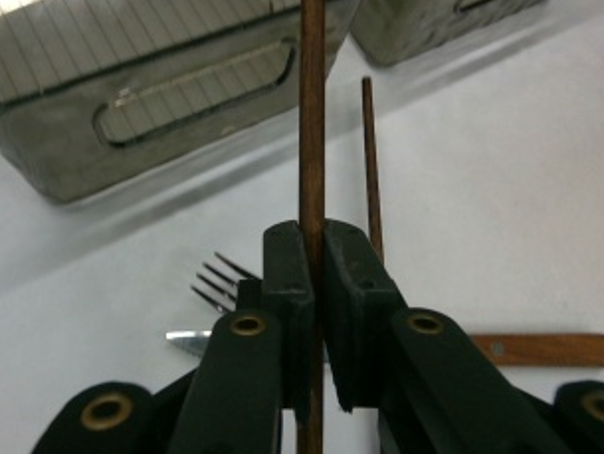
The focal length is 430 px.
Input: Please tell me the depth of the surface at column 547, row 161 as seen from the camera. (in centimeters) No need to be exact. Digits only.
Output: 25
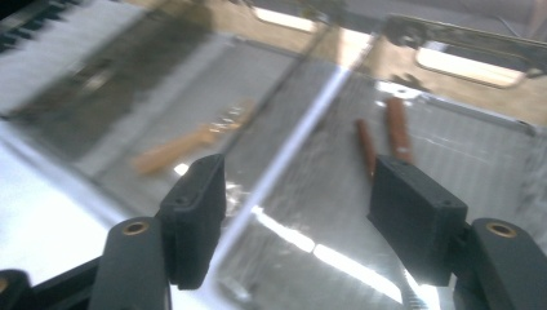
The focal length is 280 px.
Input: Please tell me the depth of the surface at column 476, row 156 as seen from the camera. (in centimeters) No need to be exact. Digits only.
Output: 25
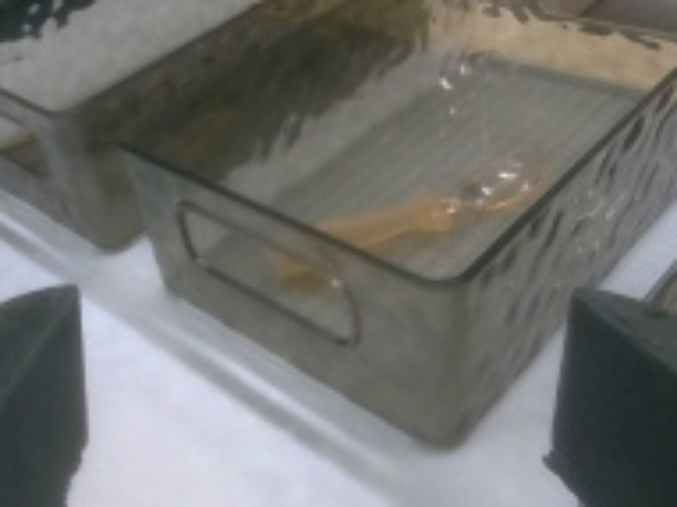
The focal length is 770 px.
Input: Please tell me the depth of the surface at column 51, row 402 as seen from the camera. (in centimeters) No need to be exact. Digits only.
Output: 8
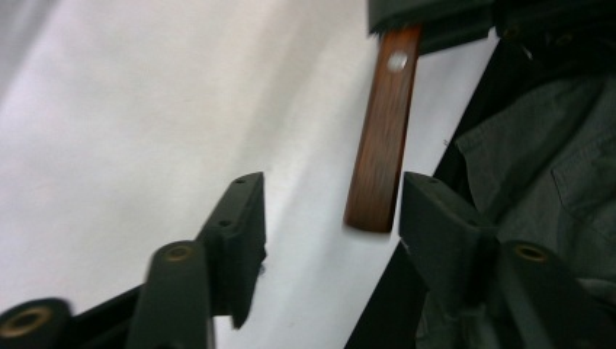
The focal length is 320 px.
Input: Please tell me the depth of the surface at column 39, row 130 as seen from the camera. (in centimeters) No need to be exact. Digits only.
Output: 16
